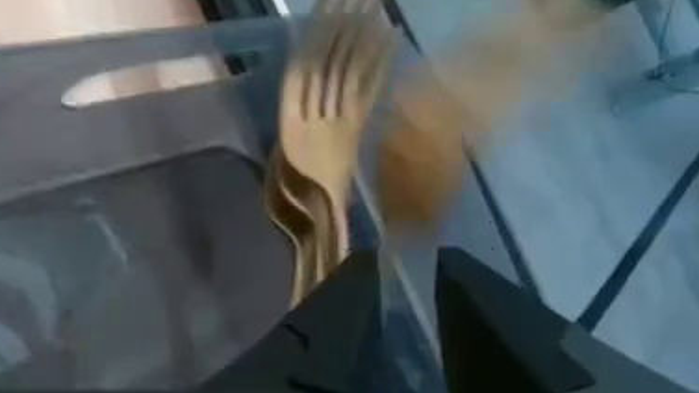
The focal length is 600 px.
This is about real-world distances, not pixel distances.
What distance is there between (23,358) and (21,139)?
0.062 m

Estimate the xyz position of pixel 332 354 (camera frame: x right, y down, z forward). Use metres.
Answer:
(-0.002, 0.018, 0.068)

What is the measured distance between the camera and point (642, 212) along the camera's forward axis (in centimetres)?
240.8

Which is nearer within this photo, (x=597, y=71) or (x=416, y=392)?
(x=416, y=392)

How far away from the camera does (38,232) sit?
17.3 centimetres

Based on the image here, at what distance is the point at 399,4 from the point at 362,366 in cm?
180.1

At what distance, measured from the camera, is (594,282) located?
2002 millimetres

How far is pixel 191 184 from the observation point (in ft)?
0.686

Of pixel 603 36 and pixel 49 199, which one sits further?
pixel 603 36

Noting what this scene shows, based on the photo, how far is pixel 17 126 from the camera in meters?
0.174

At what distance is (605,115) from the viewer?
2.468 m

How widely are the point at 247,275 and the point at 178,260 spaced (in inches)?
1.02

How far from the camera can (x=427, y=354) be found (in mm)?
201

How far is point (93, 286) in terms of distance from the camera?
0.179 m

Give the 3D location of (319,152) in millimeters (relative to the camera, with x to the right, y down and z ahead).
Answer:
(-7, -10, 140)

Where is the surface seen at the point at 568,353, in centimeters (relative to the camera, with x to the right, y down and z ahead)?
(2.4, 1.7, 6.8)

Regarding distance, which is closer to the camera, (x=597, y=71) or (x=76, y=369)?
(x=76, y=369)

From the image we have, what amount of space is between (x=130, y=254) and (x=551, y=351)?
0.151 m

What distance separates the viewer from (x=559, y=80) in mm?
2292

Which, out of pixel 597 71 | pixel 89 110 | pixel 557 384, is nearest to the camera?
pixel 557 384

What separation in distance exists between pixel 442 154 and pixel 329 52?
0.147 feet

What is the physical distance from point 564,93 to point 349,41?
2314 mm

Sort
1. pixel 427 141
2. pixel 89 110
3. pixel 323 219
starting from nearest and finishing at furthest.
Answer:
pixel 323 219, pixel 427 141, pixel 89 110
